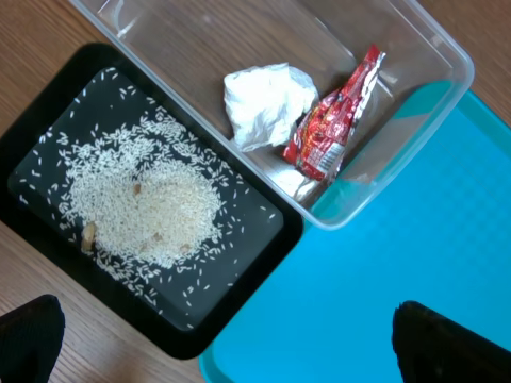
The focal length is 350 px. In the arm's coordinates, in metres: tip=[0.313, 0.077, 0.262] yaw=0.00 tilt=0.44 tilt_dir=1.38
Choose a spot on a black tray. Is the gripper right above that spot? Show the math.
Black tray: at (5, 168)
Spot straight below the gripper: (206, 218)
Gap right in the picture ≈ -0.197 m
Gap up in the picture ≈ 0.050 m
Picture right, in the arm's axes = (cos(yaw), sin(yaw)) = (cos(0.00), sin(0.00)) = (1.000, 0.000)
Picture up, in the arm's axes = (-sin(yaw), cos(yaw)) = (0.000, 1.000)
Move = gap right · picture right + gap up · picture up = -0.197 · (1.000, 0.000) + 0.050 · (0.000, 1.000) = (-0.197, 0.050) m
Target = tip + move = (0.313, 0.077) + (-0.197, 0.050) = (0.116, 0.127) m
Distance to move = √((-0.197)² + 0.050²) = 0.203 m
Lined up (within 0.02 m)? 0.203 ≥ 0.02, so no
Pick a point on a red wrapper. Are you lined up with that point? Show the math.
Red wrapper: at (315, 149)
Spot straight below the gripper: (206, 218)
Gap right in the picture ≈ 0.106 m
Gap up in the picture ≈ 0.070 m
Picture right, in the arm's axes = (cos(yaw), sin(yaw)) = (cos(0.00), sin(0.00)) = (1.000, 0.000)
Picture up, in the arm's axes = (-sin(yaw), cos(yaw)) = (0.000, 1.000)
Move = gap right · picture right + gap up · picture up = 0.106 · (1.000, 0.000) + 0.070 · (0.000, 1.000) = (0.106, 0.070) m
Target = tip + move = (0.313, 0.077) + (0.106, 0.070) = (0.419, 0.147) m
Distance to move = √(0.106² + 0.070²) = 0.127 m
Lined up (within 0.02 m)? 0.127 ≥ 0.02, so no
